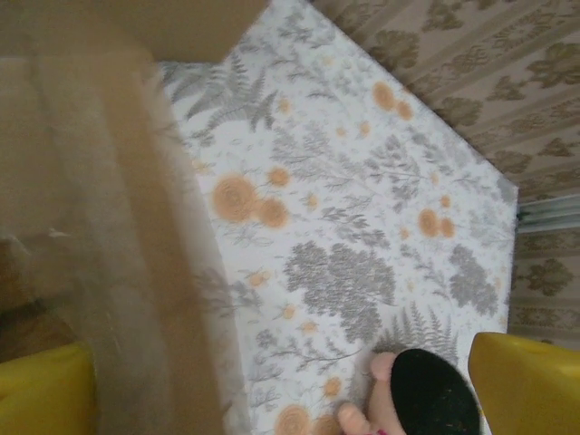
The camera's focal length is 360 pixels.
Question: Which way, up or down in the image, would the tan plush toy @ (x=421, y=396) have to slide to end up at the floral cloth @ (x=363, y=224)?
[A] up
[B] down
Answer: A

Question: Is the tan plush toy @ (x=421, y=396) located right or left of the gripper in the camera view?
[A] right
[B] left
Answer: A

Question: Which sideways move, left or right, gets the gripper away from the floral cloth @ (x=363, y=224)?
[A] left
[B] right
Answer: A

